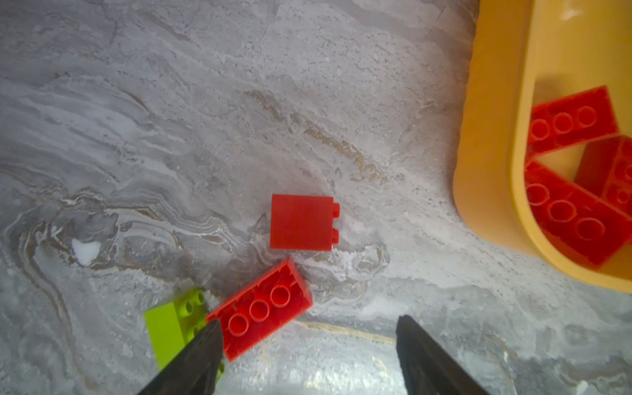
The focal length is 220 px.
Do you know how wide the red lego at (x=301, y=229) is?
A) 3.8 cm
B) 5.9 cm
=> A)
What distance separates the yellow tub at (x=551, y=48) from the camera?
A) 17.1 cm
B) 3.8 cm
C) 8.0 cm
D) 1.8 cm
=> A)
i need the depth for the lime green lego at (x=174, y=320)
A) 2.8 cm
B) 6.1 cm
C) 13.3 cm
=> C)
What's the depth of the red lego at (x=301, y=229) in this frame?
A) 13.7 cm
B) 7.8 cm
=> A)
